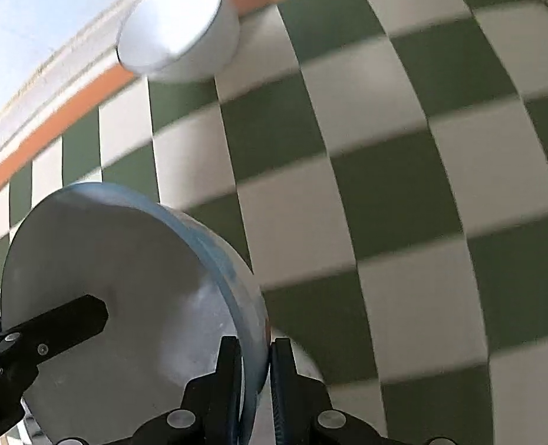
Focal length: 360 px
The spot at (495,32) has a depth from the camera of 0.20 m.
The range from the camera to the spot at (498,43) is 0.20 m.
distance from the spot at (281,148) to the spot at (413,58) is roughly 0.12 m
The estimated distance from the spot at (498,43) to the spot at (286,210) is 0.20 m.
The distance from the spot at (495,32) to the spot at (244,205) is 0.23 m.
